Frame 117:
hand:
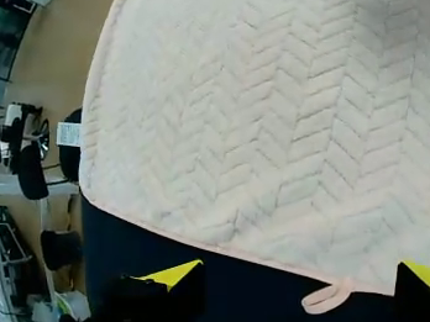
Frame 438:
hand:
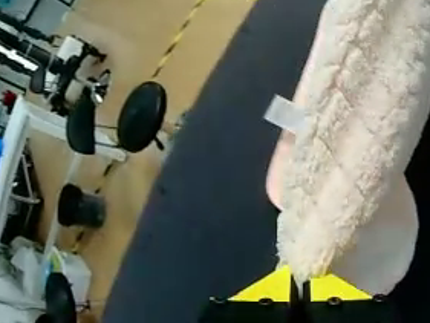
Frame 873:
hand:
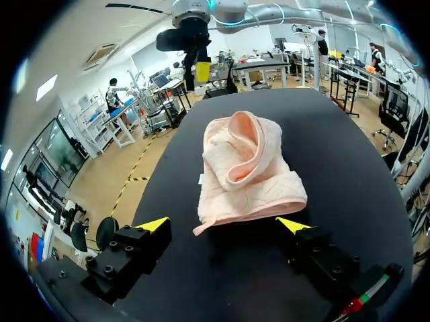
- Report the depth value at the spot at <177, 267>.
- 19.3 cm
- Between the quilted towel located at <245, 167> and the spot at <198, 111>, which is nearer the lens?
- the quilted towel located at <245, 167>
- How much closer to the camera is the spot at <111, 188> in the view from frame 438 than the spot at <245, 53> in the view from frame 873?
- 129.6 cm
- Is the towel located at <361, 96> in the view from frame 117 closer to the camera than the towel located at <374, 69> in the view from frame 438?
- no
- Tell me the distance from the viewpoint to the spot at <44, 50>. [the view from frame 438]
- 245.1 cm
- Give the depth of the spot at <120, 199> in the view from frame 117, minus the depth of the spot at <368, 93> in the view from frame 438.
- 17.7 cm
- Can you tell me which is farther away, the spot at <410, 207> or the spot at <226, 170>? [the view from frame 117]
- the spot at <226, 170>
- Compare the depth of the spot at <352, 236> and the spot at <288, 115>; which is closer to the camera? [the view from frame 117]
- the spot at <352, 236>
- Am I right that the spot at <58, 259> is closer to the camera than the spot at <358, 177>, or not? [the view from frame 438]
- no
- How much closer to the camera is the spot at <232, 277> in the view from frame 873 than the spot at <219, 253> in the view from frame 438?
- 23.4 cm
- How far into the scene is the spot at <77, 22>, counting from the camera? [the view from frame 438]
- 364.7 cm
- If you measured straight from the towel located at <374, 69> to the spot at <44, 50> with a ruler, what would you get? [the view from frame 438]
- 297.3 cm
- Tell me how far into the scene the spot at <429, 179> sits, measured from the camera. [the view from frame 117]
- 13.4 cm
